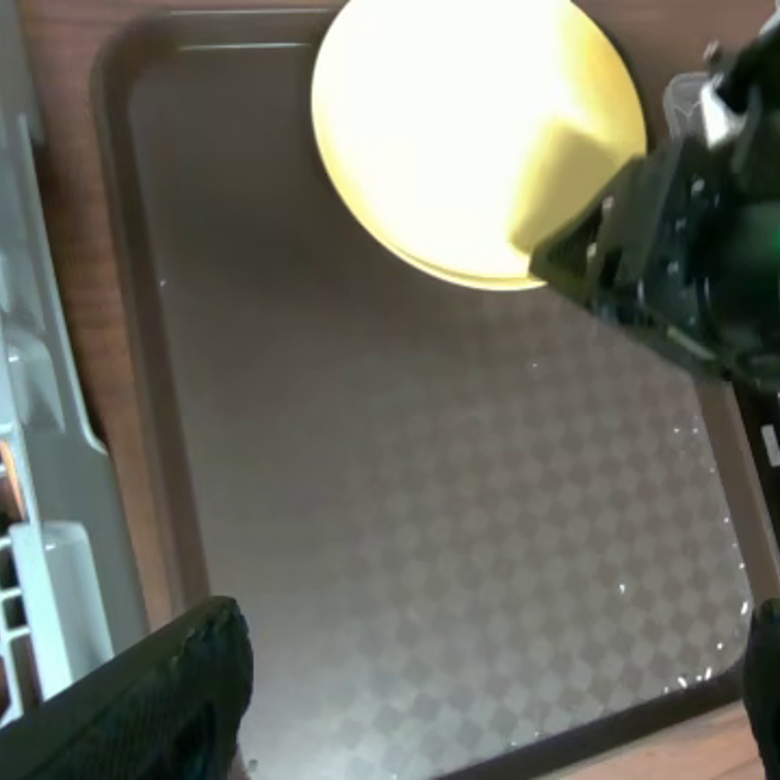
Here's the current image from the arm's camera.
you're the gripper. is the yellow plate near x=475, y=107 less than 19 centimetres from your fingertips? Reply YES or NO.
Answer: NO
